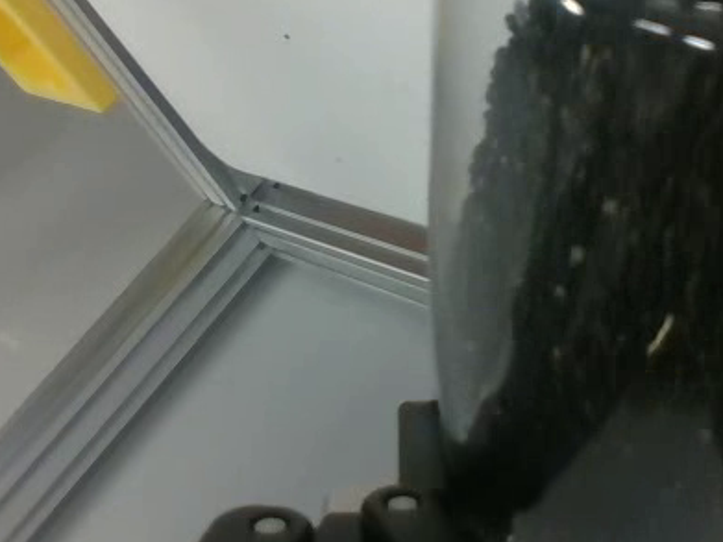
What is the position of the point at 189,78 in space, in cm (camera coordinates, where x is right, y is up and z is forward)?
(-11.3, 12.7, 74.1)

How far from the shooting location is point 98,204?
130.4 cm

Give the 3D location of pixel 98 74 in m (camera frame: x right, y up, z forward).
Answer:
(-0.227, 0.170, 0.980)

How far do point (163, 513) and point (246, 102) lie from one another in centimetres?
37.3

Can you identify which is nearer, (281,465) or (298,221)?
(281,465)

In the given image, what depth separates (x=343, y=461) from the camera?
0.860 m

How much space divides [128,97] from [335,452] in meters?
0.363

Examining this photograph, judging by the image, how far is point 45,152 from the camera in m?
1.424

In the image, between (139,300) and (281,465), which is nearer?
(281,465)

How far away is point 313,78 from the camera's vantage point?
0.620 m

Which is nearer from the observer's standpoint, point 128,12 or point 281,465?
point 128,12

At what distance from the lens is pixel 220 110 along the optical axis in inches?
29.52

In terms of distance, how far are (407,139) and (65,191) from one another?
0.835 metres

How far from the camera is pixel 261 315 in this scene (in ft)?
3.368

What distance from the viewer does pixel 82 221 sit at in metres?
1.296

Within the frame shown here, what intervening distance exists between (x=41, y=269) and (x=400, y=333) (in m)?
0.521

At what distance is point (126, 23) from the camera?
73.5 centimetres

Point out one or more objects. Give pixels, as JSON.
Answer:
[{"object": "jar", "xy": [705, 141]}]
